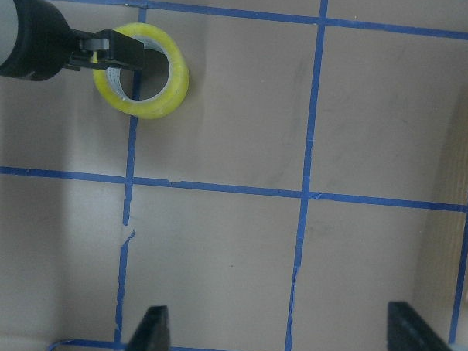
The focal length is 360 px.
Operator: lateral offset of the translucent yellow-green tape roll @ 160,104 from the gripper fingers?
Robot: left by 123 mm
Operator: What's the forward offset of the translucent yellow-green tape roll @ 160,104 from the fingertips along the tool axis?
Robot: 291 mm
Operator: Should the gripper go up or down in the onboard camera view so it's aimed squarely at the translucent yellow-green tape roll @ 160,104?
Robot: up
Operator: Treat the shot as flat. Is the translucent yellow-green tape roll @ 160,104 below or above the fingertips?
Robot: above
